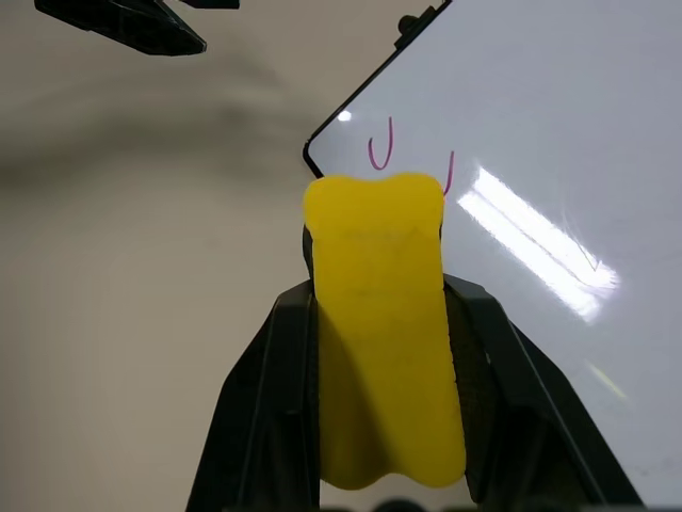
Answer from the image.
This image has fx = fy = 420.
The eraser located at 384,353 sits 8.0 cm from the camera.
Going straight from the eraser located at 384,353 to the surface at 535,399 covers 2.7 cm.
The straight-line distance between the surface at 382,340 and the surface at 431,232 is 2.5 cm.
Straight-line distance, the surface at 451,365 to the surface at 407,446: 1.7 cm.
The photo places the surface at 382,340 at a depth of 8.0 cm.
